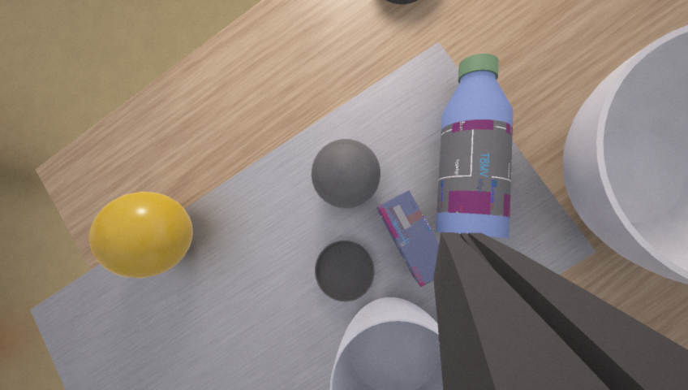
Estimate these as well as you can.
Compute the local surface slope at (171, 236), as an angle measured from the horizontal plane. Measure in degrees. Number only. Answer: 69
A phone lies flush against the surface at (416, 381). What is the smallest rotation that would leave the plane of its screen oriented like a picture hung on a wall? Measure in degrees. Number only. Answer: 90
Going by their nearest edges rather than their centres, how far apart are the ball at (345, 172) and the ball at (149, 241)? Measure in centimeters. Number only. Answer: 11
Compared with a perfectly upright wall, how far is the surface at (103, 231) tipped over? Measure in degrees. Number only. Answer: 81
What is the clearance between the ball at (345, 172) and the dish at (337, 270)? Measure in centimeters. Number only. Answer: 3
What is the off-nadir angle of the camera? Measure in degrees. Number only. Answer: 8
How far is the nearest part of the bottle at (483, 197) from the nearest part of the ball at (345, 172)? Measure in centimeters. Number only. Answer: 5
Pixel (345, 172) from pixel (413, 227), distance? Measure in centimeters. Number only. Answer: 6
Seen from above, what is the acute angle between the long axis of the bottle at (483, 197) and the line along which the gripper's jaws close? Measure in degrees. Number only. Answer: 86
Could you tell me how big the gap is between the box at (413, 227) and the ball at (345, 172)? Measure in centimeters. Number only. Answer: 1
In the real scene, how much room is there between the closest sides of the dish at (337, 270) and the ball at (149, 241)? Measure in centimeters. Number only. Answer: 11
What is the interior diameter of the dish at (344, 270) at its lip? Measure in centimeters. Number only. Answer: 5
